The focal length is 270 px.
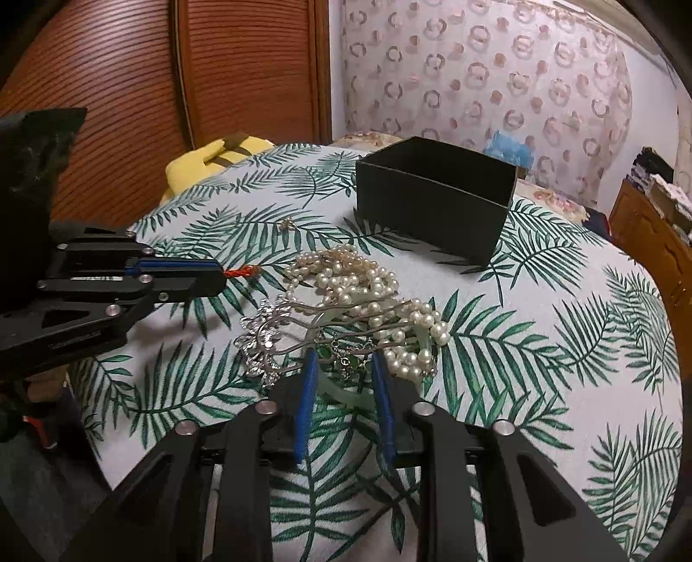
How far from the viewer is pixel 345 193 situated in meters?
0.283

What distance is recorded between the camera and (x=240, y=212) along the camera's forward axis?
0.268 metres

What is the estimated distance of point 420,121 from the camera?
1.726 metres

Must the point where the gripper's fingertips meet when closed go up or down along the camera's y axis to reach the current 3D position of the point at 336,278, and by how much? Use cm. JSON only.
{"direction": "up", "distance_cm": 4.5}

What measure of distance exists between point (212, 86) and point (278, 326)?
96.7 centimetres

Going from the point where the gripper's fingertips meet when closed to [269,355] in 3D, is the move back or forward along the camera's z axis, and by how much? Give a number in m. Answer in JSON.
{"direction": "forward", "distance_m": 0.019}

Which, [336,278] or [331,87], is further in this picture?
[331,87]

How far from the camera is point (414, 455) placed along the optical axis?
0.208 feet

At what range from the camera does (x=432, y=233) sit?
0.676 feet

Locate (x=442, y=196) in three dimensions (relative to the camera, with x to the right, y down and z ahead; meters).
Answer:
(0.072, -0.071, 0.179)

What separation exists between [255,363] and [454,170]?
0.279 meters

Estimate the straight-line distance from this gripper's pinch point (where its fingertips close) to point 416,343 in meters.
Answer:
0.043

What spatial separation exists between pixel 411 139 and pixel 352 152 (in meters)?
0.145

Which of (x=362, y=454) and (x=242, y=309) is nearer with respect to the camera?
(x=362, y=454)

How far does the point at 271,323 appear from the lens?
165 mm

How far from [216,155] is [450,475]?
2.601ft

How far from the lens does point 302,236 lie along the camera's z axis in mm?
228

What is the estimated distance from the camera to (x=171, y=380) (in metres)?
0.133

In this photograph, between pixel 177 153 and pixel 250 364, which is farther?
pixel 177 153

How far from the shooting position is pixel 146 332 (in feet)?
0.520

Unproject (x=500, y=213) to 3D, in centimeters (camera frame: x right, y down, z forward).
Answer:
(10.8, -5.5, 15.7)

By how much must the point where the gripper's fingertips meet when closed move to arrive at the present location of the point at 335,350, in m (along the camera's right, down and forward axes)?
(-0.006, -0.003, 0.020)

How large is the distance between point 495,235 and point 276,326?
6.55 inches

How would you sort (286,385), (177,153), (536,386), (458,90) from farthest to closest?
(458,90)
(177,153)
(536,386)
(286,385)

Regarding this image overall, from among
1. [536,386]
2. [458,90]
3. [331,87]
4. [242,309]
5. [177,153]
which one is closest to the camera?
[536,386]

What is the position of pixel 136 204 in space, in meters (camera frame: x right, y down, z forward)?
(-0.679, -0.285, 0.636)

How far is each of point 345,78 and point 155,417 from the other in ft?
8.145
